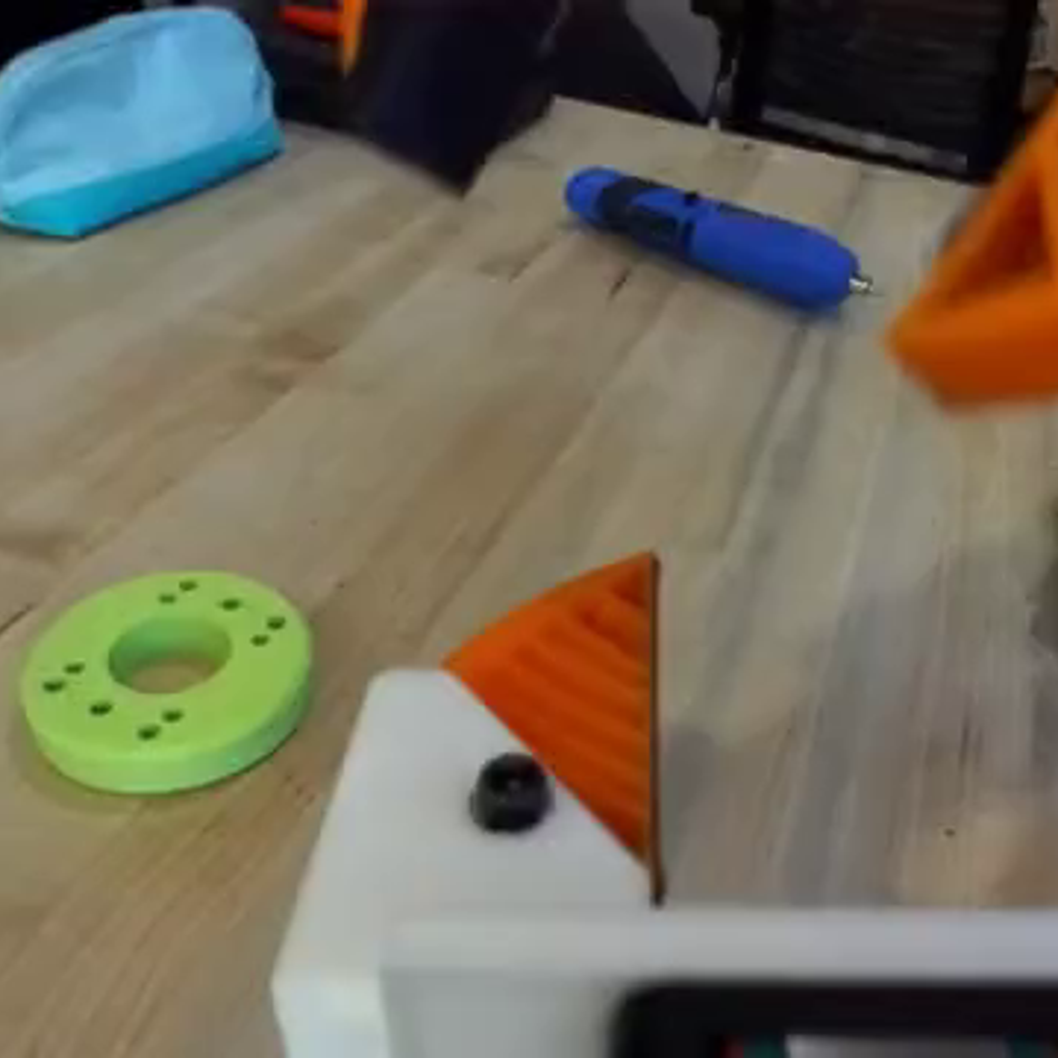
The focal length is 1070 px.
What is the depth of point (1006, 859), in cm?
34.8
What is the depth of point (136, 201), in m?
0.650
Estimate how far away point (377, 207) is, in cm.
71.4
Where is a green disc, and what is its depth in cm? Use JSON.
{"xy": [166, 677], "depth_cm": 36.2}
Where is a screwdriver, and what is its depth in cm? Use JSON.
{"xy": [706, 239], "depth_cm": 66.5}
